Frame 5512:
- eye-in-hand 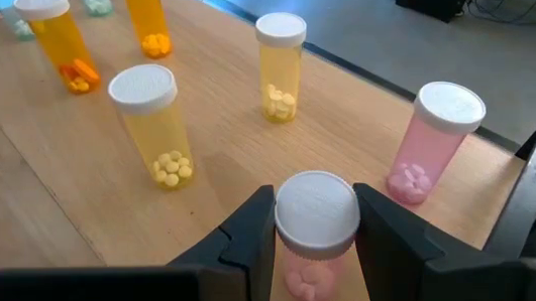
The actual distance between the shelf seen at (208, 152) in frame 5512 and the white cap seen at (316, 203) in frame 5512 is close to 11 centimeters.
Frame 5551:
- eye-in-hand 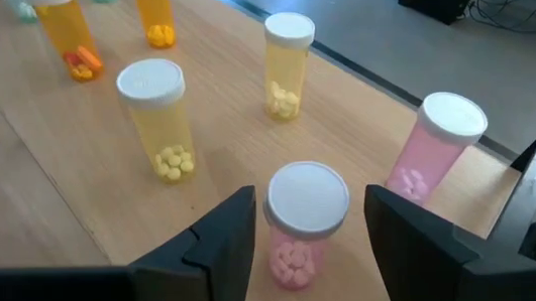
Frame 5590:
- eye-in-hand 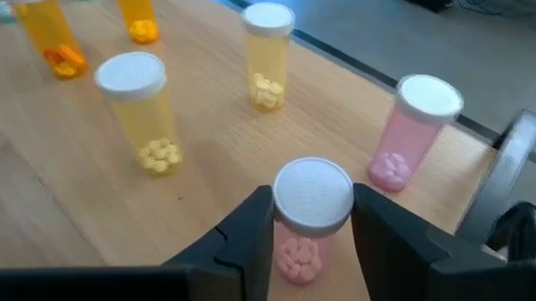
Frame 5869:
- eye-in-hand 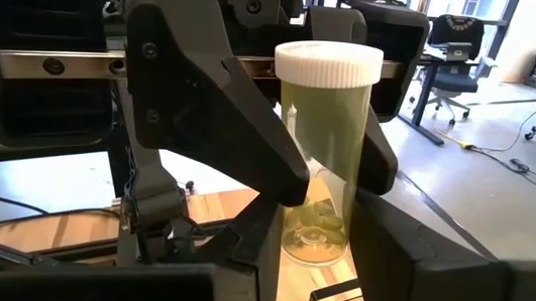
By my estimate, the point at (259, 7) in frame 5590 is 18 centimeters from the camera.
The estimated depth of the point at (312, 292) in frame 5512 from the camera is 14 centimeters.
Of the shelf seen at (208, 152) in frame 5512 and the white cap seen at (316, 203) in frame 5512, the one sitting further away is the shelf.
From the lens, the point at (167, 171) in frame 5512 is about 17 centimeters away.
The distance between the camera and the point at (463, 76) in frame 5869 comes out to 322 centimeters.
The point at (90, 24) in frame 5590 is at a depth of 27 centimeters.
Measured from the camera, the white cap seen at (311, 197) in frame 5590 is 10 centimeters away.
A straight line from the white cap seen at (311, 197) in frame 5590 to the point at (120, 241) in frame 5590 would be 11 centimeters long.
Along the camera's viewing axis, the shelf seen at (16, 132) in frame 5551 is 20 centimeters out.
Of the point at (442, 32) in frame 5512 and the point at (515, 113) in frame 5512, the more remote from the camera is the point at (442, 32) in frame 5512.
